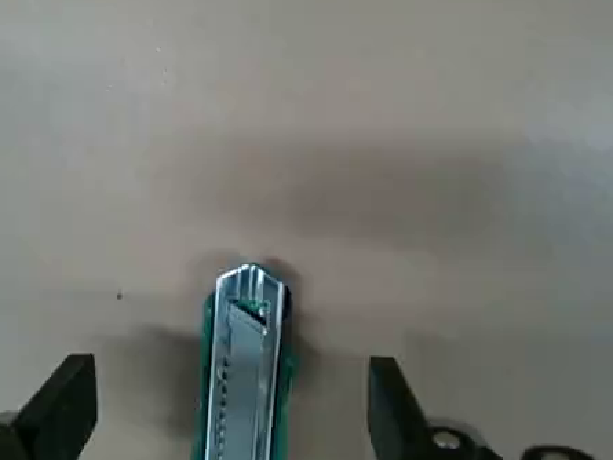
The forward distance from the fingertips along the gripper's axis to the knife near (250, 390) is 0.8 cm.
